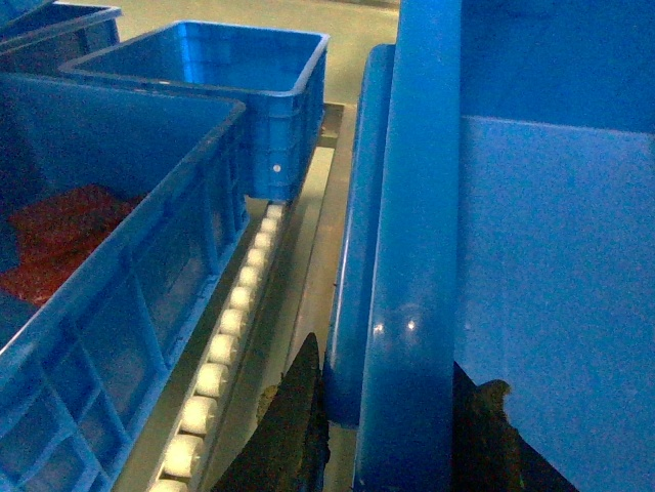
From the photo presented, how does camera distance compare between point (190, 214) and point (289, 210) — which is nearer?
point (190, 214)

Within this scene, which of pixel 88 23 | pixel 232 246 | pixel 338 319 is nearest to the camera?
pixel 338 319

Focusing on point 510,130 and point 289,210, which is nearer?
point 510,130

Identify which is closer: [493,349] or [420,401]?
[420,401]

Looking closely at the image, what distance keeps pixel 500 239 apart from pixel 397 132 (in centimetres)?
19.5

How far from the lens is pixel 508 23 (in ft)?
0.756

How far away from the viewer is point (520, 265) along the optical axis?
252 millimetres

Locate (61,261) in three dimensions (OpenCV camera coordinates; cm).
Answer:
(-31.1, 0.8, 46.4)

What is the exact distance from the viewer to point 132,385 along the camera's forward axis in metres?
0.322

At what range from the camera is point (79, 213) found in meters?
0.518

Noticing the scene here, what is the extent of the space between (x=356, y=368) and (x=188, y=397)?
0.342 meters

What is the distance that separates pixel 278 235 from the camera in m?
0.583

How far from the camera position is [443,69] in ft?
0.326

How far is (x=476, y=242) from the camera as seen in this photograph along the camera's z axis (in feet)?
0.849

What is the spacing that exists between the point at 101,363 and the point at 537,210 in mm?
304

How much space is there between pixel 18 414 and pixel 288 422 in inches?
8.12

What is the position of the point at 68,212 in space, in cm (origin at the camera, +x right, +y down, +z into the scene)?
(-33.8, -5.3, 51.6)

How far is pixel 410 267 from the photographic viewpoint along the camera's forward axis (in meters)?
0.077

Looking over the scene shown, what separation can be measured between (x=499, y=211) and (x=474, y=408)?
22.3cm

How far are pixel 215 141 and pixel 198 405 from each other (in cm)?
24.6

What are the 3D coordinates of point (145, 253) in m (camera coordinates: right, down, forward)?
(-0.142, -0.001, 0.307)

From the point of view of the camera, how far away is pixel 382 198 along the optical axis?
3.32 inches

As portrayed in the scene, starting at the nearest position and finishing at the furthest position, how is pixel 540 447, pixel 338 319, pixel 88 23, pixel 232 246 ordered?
pixel 338 319 < pixel 540 447 < pixel 232 246 < pixel 88 23
